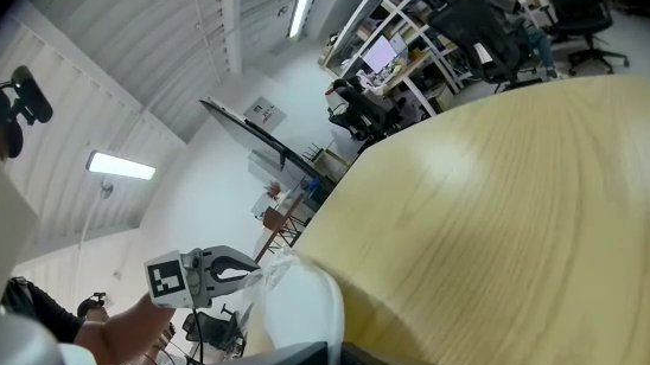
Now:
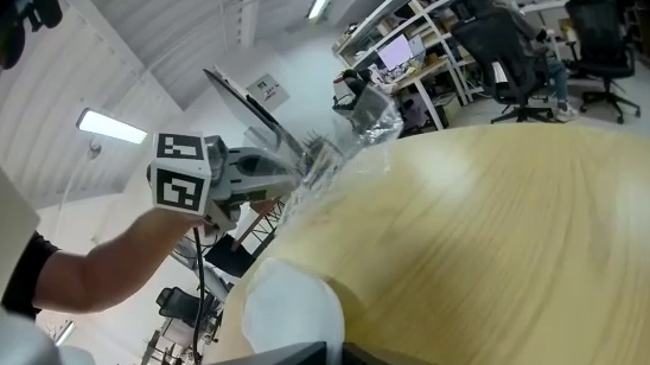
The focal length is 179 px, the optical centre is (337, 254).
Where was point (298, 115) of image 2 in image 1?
[297, 132]
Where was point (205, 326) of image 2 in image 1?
[233, 347]
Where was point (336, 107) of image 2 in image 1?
[332, 118]
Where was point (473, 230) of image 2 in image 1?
[486, 197]
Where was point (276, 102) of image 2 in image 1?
[274, 122]
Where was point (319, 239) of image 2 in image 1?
[332, 241]
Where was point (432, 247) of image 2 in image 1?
[446, 222]
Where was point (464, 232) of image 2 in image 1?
[477, 201]
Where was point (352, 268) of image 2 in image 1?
[368, 261]
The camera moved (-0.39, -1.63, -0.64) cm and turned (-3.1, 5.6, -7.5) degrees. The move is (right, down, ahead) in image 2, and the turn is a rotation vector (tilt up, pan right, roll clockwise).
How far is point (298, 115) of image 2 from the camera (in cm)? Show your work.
Match in image 1: (297, 132)
Lens distortion: too large to triangulate
Depth by eye ~ 241.0 cm
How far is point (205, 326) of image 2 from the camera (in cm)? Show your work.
Match in image 1: (233, 347)
Lens distortion: too large to triangulate
Depth by eye ~ 251.6 cm
